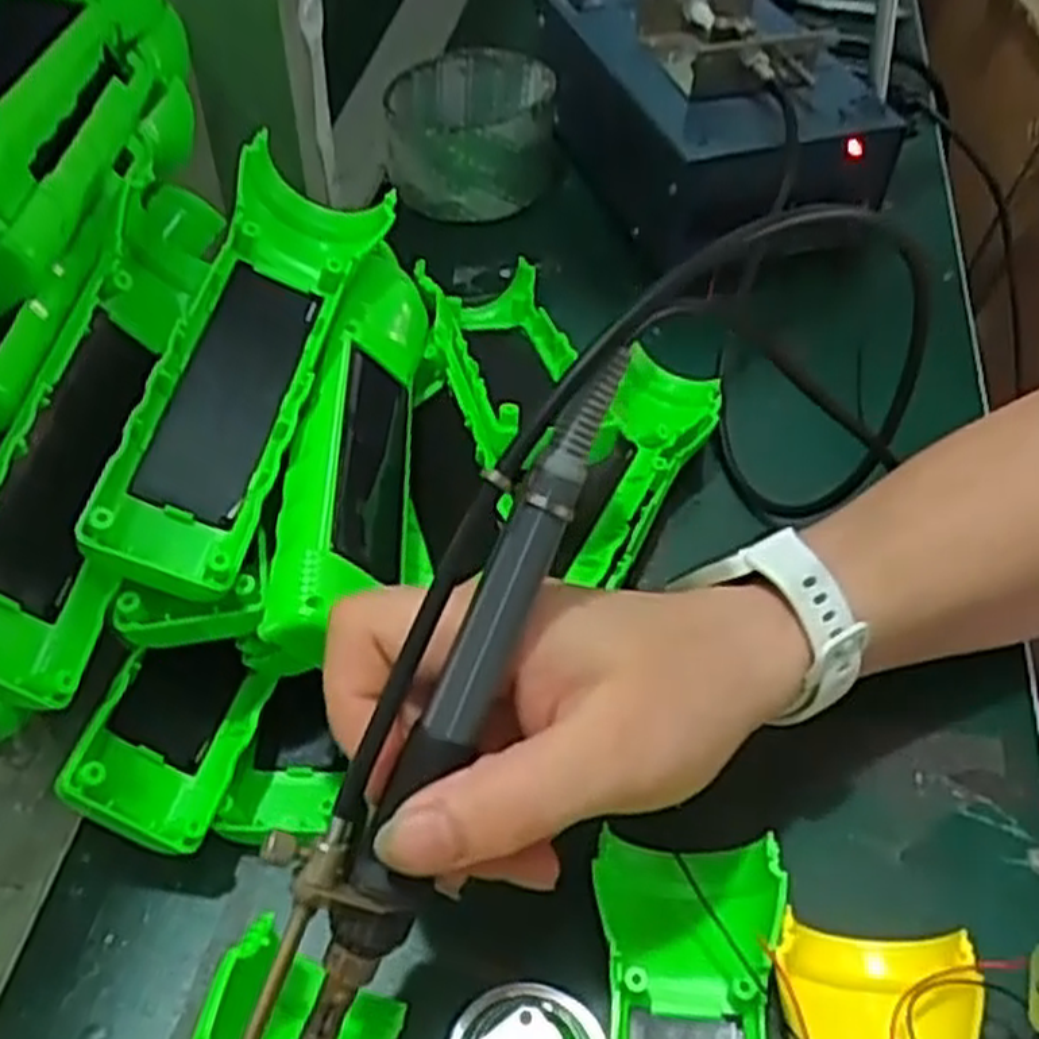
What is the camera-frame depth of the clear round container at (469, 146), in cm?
53.6
